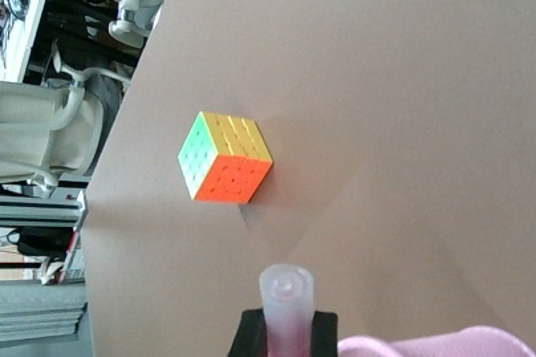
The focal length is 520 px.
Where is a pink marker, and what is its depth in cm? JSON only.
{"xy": [285, 283], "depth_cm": 15.4}
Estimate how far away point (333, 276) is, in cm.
40.4
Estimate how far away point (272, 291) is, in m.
0.15
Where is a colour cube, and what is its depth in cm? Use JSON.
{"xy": [224, 157], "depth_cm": 45.4}
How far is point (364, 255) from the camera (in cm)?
38.0
